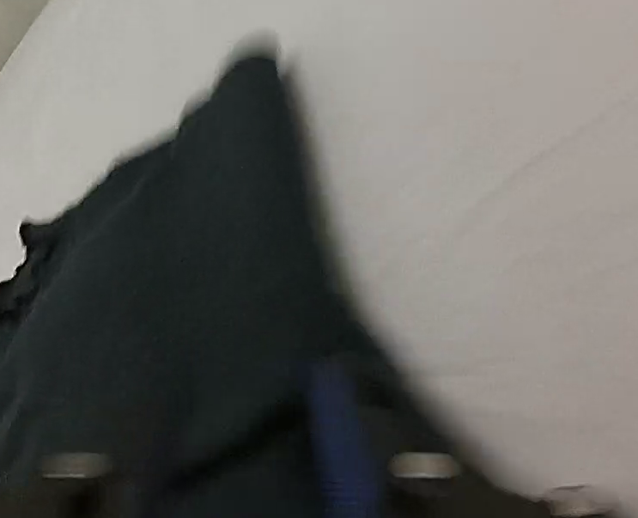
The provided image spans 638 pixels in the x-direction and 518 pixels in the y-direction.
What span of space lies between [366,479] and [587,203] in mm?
96

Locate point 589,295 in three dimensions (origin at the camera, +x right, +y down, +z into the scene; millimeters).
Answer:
(69, 10, 120)

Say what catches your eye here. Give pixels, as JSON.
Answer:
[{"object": "sweater", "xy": [161, 279]}]

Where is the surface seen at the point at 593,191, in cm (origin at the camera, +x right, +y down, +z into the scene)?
(7.6, -1.7, 13.0)

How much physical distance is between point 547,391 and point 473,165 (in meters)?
0.074

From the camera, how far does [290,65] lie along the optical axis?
24.7 cm

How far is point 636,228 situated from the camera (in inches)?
4.64

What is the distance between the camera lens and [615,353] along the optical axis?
0.111 meters

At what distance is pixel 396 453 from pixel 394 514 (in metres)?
0.014

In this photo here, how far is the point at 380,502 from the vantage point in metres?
0.077

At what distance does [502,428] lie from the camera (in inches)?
4.82

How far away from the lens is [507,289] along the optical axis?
0.137 metres

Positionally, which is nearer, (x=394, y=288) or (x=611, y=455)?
(x=611, y=455)

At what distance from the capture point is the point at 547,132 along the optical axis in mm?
146

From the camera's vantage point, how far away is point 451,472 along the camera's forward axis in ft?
0.270

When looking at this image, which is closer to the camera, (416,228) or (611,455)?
(611,455)

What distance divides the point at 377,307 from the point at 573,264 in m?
0.062
